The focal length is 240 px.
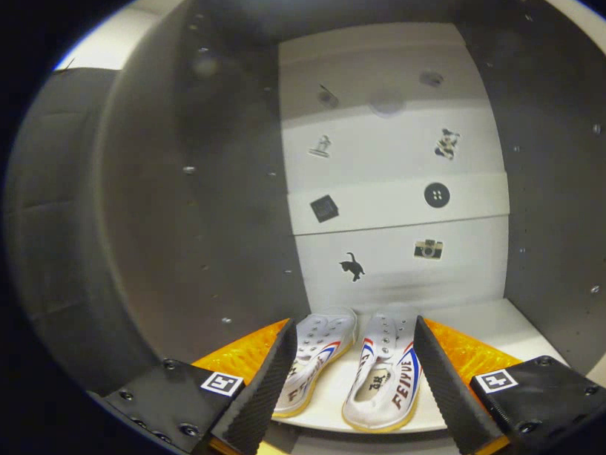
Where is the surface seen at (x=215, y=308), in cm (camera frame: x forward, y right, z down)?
(20.0, -8.3, 8.2)

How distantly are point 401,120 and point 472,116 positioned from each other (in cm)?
11.3

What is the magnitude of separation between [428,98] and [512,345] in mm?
412

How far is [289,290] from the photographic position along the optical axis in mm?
337

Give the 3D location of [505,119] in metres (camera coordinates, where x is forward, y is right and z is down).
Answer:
(0.217, 0.267, -0.178)

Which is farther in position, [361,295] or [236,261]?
[361,295]

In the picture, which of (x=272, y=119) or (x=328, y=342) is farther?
(x=272, y=119)

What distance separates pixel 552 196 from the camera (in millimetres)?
151

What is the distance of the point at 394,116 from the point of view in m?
0.30

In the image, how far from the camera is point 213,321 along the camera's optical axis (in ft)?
0.64

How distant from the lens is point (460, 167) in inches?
11.05

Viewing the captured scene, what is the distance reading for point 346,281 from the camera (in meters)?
0.36

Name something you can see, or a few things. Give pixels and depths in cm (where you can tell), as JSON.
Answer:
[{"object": "shoe cabinet", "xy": [568, 195]}, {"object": "stickered back panel", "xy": [397, 173], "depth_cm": 31.4}]

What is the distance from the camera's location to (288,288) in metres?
0.34

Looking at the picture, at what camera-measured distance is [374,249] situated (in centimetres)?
33.7

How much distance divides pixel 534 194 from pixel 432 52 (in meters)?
0.32

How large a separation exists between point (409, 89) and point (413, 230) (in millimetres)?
253
